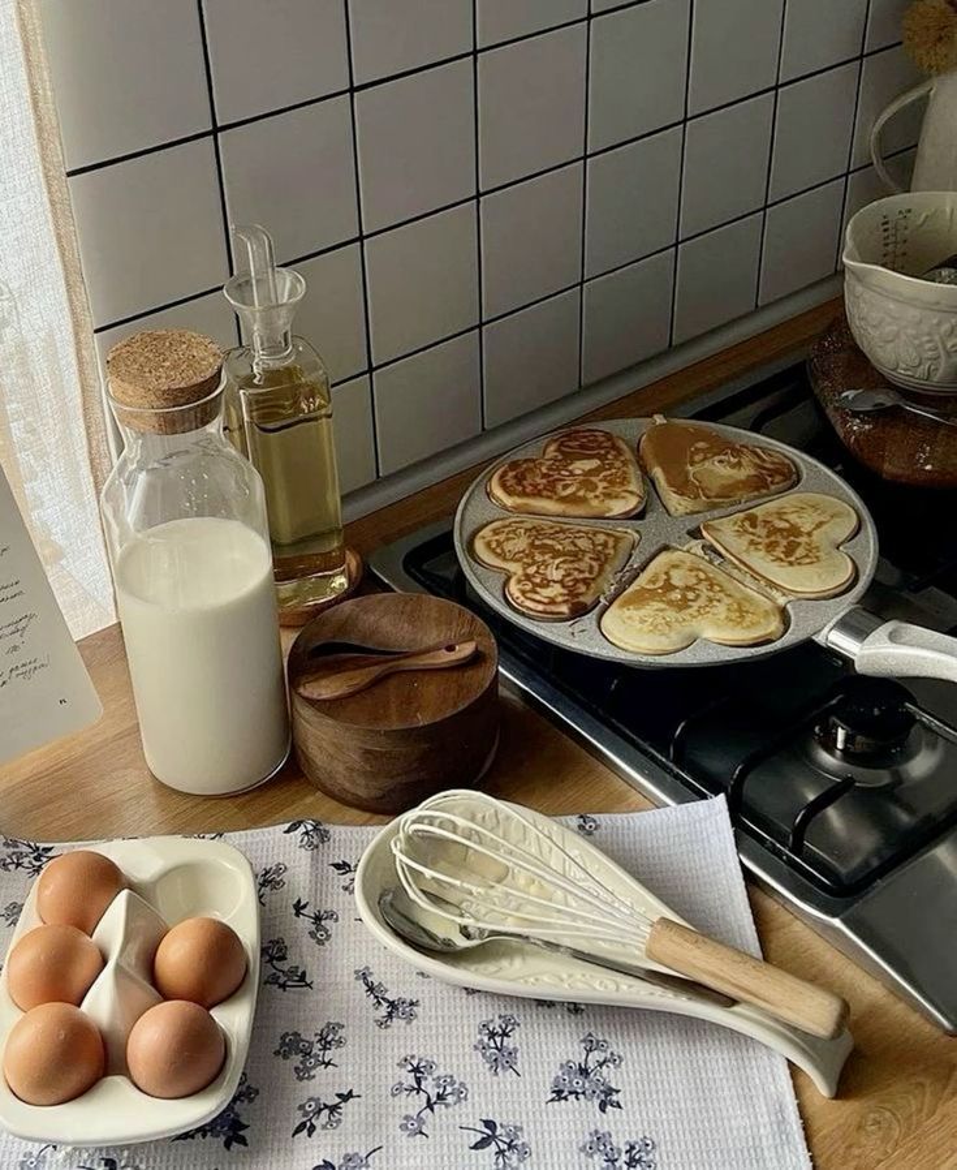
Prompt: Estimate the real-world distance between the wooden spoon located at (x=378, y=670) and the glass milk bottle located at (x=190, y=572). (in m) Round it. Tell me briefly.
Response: About 0.1 m apart.

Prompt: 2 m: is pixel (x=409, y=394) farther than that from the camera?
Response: nope

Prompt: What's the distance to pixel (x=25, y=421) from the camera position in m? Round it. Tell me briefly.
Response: Approximately 1.3 m.

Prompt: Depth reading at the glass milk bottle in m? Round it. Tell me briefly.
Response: It's 1.2 m away.

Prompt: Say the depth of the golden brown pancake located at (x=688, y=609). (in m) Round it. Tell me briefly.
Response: That's 1.3 m.

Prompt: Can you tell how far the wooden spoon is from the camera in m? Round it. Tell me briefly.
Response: That's 1.2 m.

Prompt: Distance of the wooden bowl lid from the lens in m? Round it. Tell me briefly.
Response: Somewhere near 1.3 m.

